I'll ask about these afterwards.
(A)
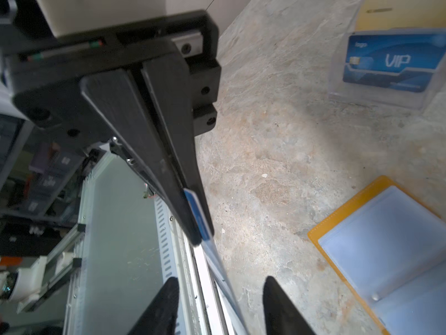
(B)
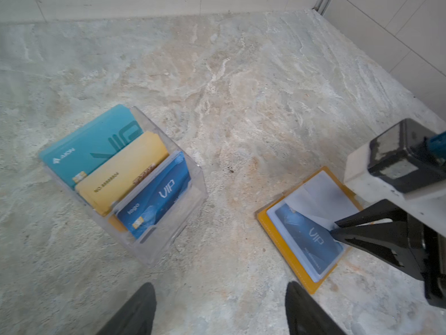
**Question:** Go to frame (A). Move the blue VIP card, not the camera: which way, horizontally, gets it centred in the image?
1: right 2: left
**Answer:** 2

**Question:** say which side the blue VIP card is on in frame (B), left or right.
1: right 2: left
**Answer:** 2

